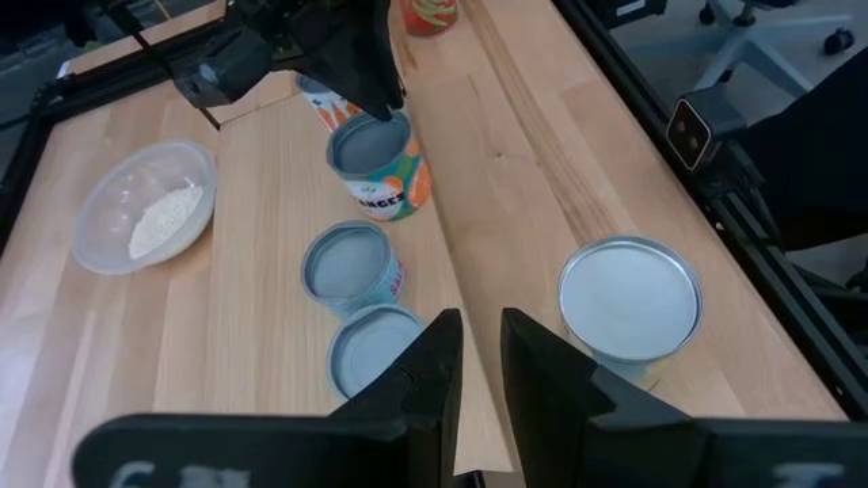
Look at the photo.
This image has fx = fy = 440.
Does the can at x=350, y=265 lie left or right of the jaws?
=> left
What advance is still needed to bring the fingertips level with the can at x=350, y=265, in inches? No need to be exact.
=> 7
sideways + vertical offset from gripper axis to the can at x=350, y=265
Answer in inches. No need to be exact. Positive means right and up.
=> -3, -2
